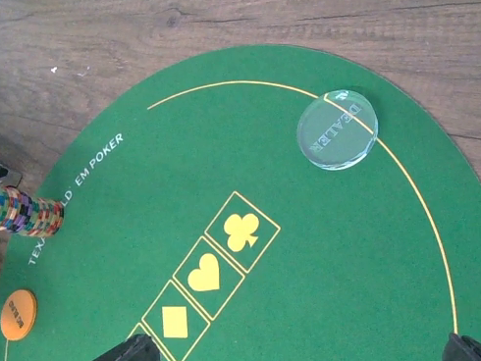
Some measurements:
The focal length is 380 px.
Prompt: What distance separates the round orange plastic disc from the camera?
Response: It's 0.378 m away.

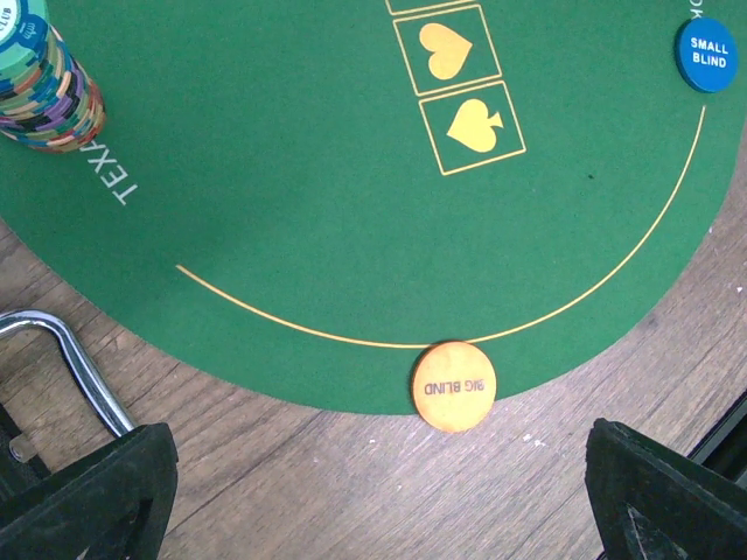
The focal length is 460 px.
Prompt: What distance separates the round orange plastic disc at x=455, y=384 from the camera?
Response: It's 0.247 m away.

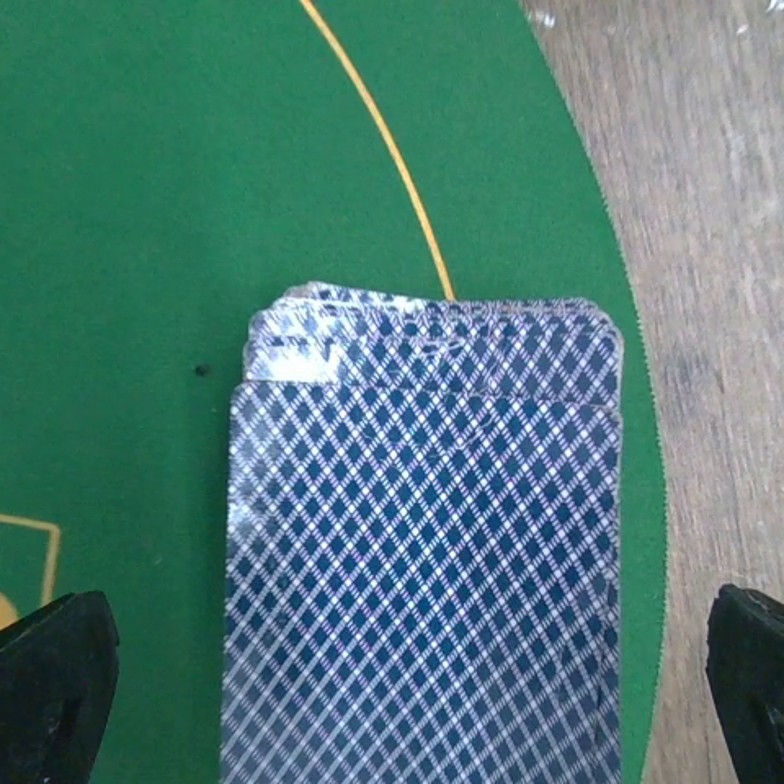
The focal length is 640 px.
Prompt: What distance separates the card at x=422, y=534 from the camera?
Response: It's 0.098 m away.

